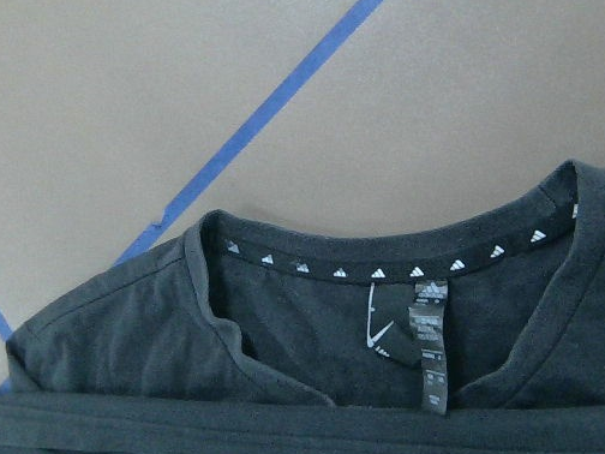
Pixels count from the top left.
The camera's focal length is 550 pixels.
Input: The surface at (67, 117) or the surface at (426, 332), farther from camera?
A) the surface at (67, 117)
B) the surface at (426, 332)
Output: A
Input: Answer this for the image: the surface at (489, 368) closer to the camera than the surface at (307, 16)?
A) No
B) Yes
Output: B
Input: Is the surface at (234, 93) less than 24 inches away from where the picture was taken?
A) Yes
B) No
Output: A
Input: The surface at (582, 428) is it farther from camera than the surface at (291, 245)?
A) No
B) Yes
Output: A
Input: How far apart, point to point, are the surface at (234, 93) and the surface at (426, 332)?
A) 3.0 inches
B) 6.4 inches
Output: B
